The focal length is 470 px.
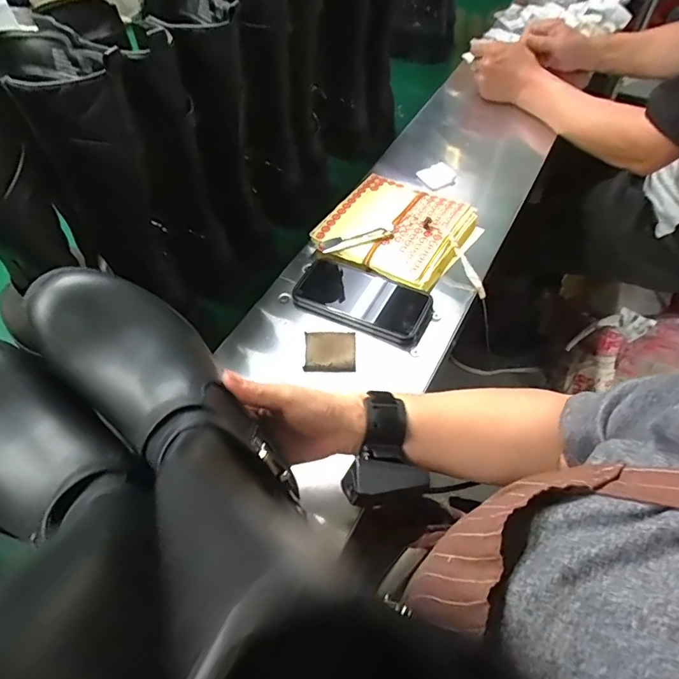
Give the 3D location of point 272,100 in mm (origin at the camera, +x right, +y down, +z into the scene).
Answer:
(-83, -298, 586)

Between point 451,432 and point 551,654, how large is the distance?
210mm

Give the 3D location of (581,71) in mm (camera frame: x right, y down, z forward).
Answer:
(506, -561, 982)

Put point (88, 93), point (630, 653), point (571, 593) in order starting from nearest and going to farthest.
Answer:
point (630, 653)
point (571, 593)
point (88, 93)

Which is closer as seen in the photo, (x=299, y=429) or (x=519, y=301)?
(x=299, y=429)

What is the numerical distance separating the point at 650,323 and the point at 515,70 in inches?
24.90

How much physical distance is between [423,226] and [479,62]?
1.309ft

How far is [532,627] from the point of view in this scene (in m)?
0.21

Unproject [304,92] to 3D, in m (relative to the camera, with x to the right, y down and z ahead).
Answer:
(-0.046, -0.326, 0.618)

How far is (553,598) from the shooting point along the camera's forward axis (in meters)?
0.21

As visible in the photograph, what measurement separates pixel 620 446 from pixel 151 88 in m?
0.45

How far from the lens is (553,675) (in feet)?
0.65

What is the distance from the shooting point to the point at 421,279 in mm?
583

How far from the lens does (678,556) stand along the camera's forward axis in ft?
0.64

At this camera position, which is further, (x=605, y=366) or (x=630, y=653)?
(x=605, y=366)

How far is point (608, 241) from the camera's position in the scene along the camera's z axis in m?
0.89

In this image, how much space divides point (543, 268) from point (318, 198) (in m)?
0.70

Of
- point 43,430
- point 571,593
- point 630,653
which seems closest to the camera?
point 630,653

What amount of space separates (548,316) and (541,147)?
557 mm

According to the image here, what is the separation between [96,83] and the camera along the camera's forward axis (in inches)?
14.27

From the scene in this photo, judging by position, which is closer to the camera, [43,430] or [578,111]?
[43,430]

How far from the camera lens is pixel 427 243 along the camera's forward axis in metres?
0.61

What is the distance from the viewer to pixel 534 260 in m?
1.15
